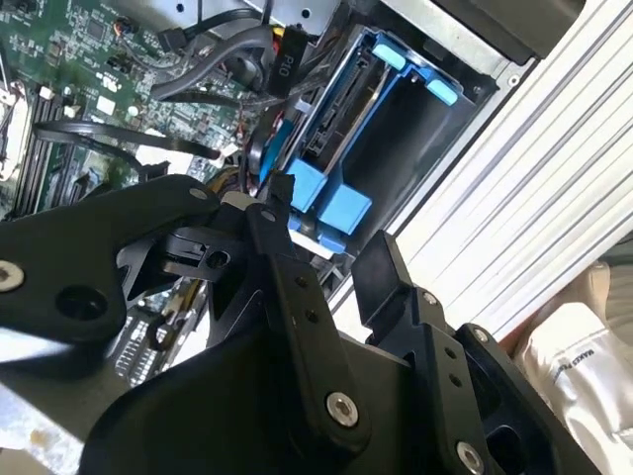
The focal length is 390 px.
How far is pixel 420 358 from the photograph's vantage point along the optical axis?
0.297 feet

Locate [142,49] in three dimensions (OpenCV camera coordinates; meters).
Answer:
(-0.137, -0.149, 0.309)

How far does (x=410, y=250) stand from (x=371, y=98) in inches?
9.90

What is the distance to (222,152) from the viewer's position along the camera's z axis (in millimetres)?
264

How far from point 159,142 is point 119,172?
0.541ft

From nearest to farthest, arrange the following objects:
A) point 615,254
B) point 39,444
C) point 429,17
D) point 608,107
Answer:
point 39,444
point 429,17
point 608,107
point 615,254

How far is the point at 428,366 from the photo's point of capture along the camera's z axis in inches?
3.36

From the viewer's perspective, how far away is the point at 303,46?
12.9 centimetres

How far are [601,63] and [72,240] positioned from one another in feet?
1.350

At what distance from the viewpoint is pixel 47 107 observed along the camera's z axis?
32.5 centimetres

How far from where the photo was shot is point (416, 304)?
11.1cm

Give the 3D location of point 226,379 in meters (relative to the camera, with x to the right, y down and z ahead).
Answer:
(-0.015, 0.025, 0.067)

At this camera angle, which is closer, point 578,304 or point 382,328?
point 382,328

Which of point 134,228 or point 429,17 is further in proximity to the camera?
point 429,17

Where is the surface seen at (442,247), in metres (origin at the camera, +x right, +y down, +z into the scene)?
(0.138, 0.012, 0.424)

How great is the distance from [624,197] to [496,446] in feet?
1.353

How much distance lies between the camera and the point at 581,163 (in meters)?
0.372

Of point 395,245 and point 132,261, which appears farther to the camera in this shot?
point 395,245

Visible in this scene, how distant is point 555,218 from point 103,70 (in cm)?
44.7

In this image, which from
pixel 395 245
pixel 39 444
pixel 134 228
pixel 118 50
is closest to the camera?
pixel 39 444

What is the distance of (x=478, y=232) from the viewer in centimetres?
41.2

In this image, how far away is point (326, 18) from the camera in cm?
22.8
